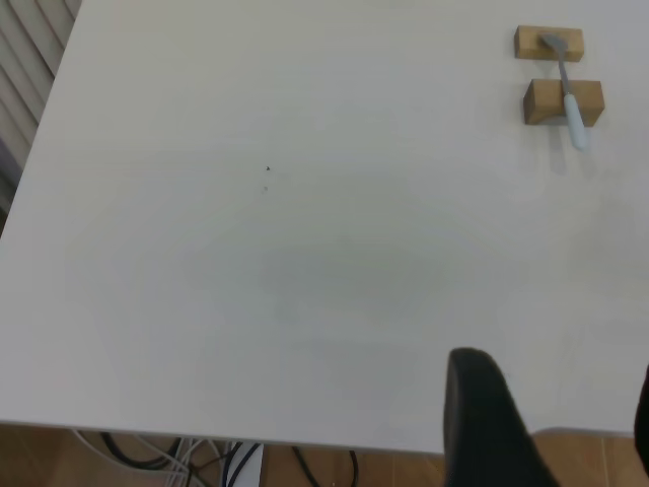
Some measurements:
does the camera sit more than 9 inches from the spot at pixel column 620, row 301
1) Yes
2) No
1)
Check which of the spot at pixel column 82, row 439 and the spot at pixel column 39, row 268 is farther from the camera.
1) the spot at pixel column 39, row 268
2) the spot at pixel column 82, row 439
2)
Depth reading at the spot at pixel column 579, row 281?
1) 12.0 inches
2) 19.6 inches
3) 7.4 inches
2)
